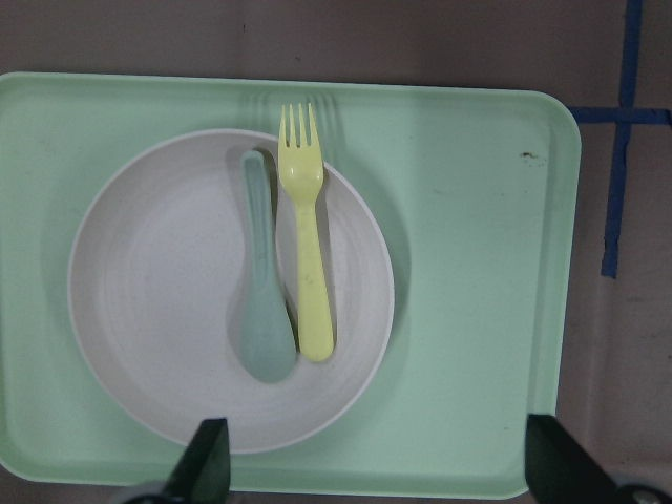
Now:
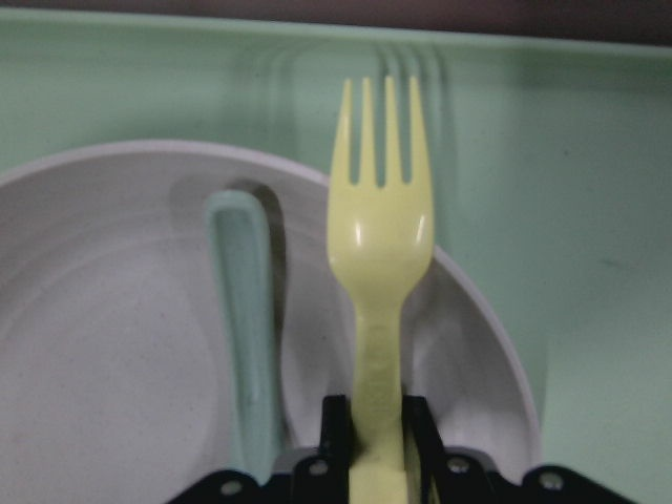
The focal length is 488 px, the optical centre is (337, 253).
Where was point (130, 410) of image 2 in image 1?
[203, 263]
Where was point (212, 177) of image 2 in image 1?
[244, 147]
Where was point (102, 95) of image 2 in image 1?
[195, 113]
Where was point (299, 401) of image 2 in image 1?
[284, 259]
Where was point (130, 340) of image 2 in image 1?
[204, 227]
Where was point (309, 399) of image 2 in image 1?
[289, 258]
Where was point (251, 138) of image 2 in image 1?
[262, 132]
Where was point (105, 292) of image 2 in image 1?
[194, 203]
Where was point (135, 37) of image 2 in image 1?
[211, 88]
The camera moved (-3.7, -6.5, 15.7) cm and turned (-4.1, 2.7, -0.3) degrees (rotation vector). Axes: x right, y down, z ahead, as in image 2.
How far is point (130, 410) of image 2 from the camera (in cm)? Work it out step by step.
Match in image 1: (203, 263)
Lens distortion: small
Corrected for the turn = (203, 263) rotated by (4.1, -2.7, 0.3) degrees = (178, 227)
Parallax in y = 227 - 410 = -183 px
Pixels from centre = 227 - 253 = -26 px
Depth = (focal length · move down - pixels from centre · move ahead) / parallax = (488 · (-6.5) - (-26) · 15.7) / (-183) = (-3172 - (-408.2)) / (-183) = -2763.8 / (-183) = 15.1 cm
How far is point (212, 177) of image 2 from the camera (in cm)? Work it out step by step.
Match in image 1: (244, 147)
Lens distortion: small
Corrected for the turn = (244, 147) rotated by (4.1, -2.7, 0.3) degrees = (219, 108)
Parallax in y = 108 - 177 = -69 px
Pixels from centre = 108 - 253 = -145 px
Depth = (focal length · move down - pixels from centre · move ahead) / parallax = (488 · (-6.5) - (-145) · 15.7) / (-69) = (-3172 - (-2276.5)) / (-69) = -895.5 / (-69) = 13.0 cm
